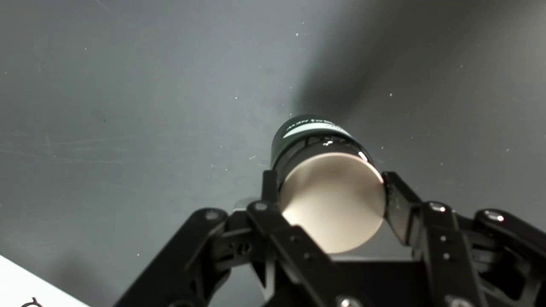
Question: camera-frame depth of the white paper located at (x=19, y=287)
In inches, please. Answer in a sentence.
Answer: From the viewpoint of this photo, the white paper located at (x=19, y=287) is 19.0 inches away.

